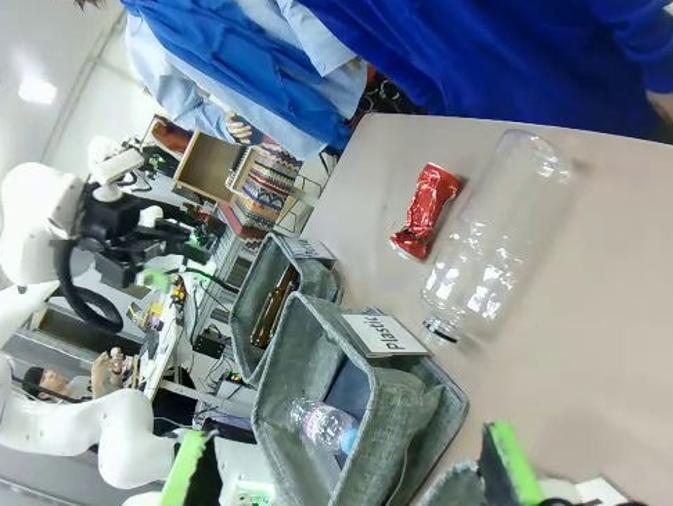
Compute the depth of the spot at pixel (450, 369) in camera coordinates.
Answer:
51.8cm
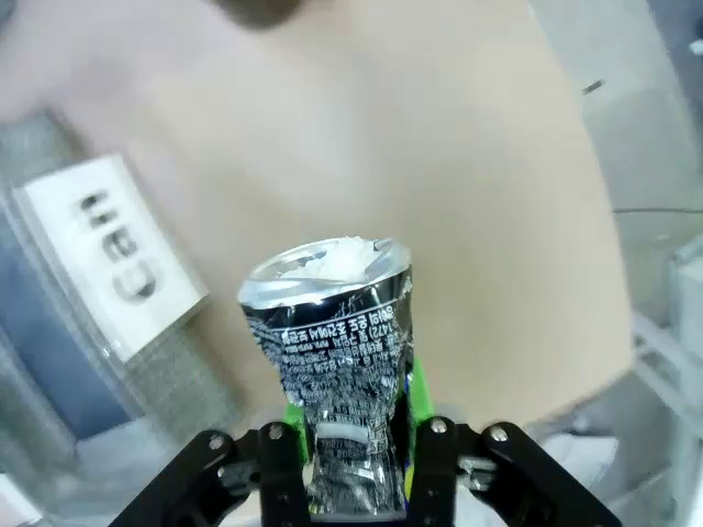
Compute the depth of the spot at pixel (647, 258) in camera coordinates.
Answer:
108.8cm
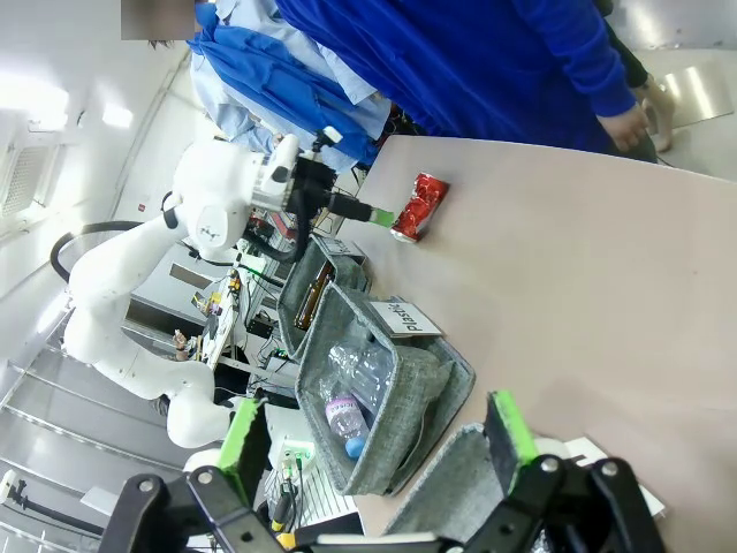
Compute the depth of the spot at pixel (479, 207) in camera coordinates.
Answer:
59.8cm
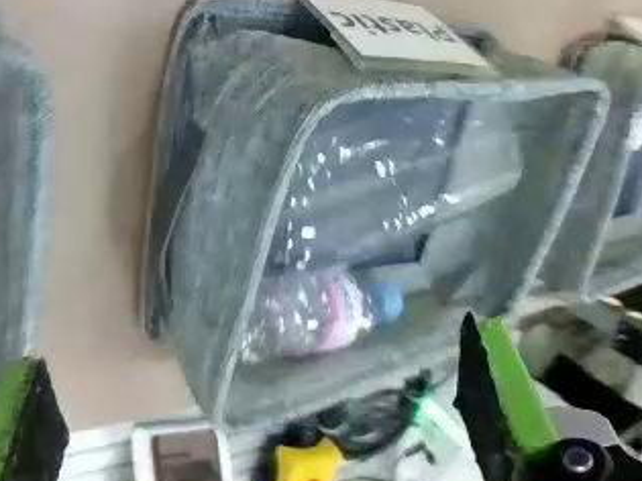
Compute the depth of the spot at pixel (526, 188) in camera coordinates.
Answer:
55.0cm
